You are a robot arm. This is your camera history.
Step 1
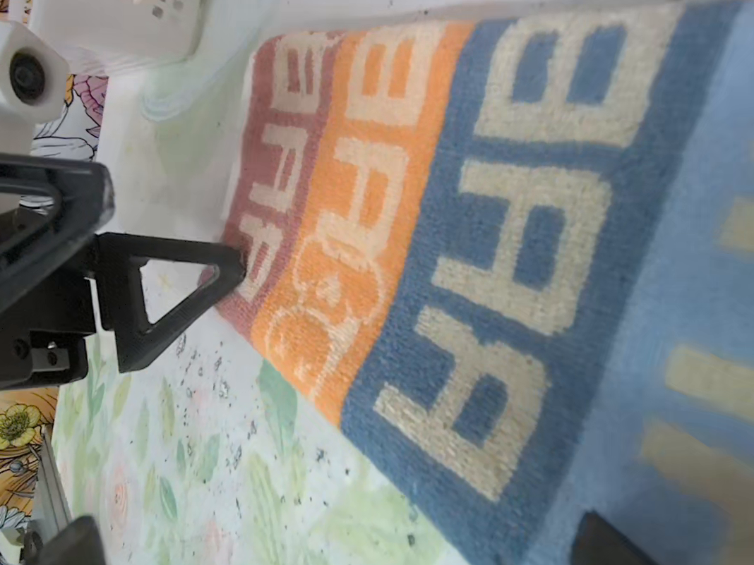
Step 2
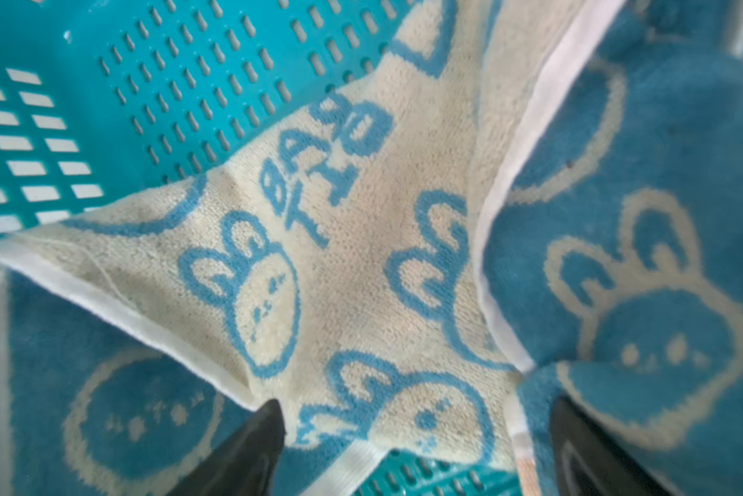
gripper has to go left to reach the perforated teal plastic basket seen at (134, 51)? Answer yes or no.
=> Yes.
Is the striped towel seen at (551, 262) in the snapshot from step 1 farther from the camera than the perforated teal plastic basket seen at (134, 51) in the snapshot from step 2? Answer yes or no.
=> No.
